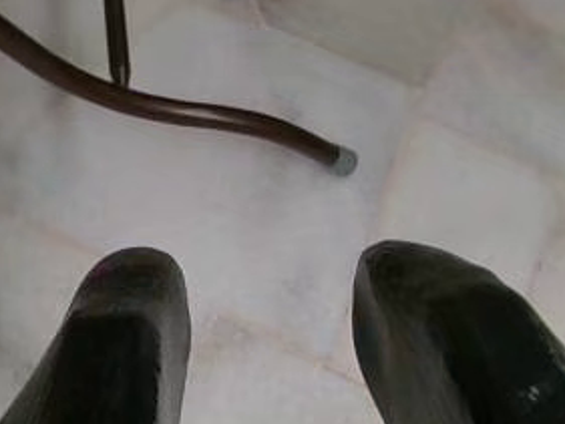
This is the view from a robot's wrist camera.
Who's farther from the camera here, the dark metal table legs at 7,43 or pixel 320,89?

pixel 320,89

i need the depth for pixel 389,167
Report lengths in inches.

31.4 inches

Looking at this photo, what's the depth of pixel 320,330 in inches?

28.6 inches

Does pixel 381,332 fall at a range of less than 7 inches from the camera? (Y/N)

Y

I'm checking: pixel 33,400 further than 5.4 inches from the camera? (Y/N)

N

Need depth of pixel 495,203 from the camera. Report lengths in inches.

31.1 inches

Along the viewing direction, how far away is pixel 387,250 in inches?

3.9 inches

